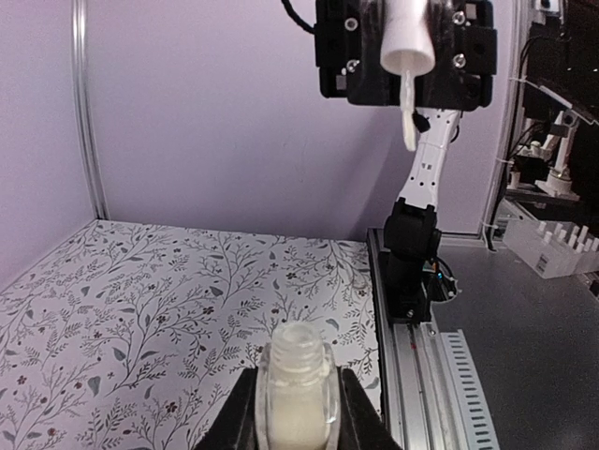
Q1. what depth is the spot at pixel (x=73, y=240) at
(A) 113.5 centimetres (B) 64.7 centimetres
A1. (B) 64.7 centimetres

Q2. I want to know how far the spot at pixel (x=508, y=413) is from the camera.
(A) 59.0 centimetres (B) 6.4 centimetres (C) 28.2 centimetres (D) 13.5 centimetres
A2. (C) 28.2 centimetres

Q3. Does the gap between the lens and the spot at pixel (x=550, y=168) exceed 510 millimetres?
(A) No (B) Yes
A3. (B) Yes

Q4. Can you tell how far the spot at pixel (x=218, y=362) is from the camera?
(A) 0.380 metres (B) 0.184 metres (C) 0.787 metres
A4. (A) 0.380 metres

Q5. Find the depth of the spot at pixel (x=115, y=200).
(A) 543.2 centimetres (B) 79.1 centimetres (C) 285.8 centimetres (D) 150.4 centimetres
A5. (B) 79.1 centimetres

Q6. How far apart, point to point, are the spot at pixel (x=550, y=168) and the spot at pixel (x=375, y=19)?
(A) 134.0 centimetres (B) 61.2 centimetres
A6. (A) 134.0 centimetres

